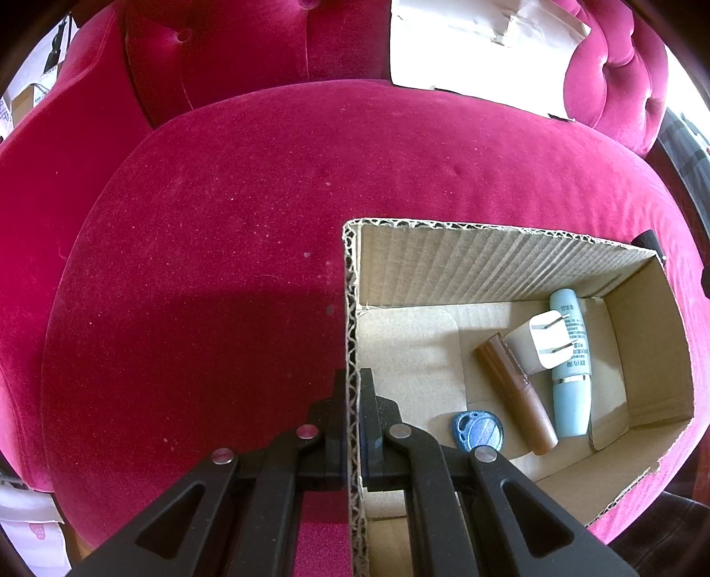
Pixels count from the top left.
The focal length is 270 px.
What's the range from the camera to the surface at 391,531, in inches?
I'd estimate 4.0in.
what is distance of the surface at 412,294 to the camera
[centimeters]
13.1cm or so.
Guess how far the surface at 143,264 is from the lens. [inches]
6.3in or so.
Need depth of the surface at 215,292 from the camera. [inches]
The camera is 5.9in from the surface at 215,292.
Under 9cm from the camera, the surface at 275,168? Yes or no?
no
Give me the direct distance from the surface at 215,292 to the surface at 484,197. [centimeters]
Looks like 19.9cm.
